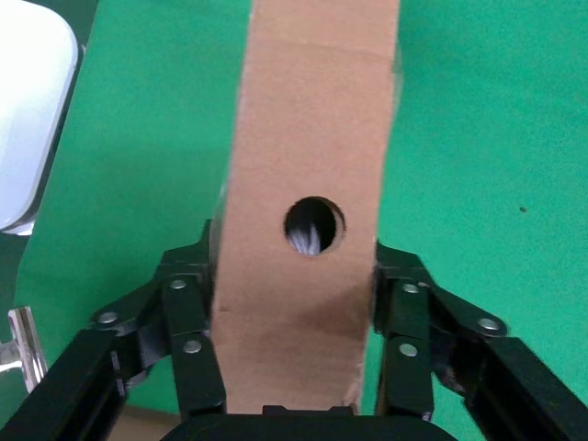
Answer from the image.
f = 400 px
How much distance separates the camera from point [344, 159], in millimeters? Approximately 132 mm.
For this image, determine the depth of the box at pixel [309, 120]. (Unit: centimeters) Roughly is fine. 13 cm or so.
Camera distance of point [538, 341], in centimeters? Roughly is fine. That's 41 cm.
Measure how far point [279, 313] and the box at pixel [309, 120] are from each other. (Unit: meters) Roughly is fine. approx 0.06 m
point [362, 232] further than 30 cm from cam No
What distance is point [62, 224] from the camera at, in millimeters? Looks like 380 mm.
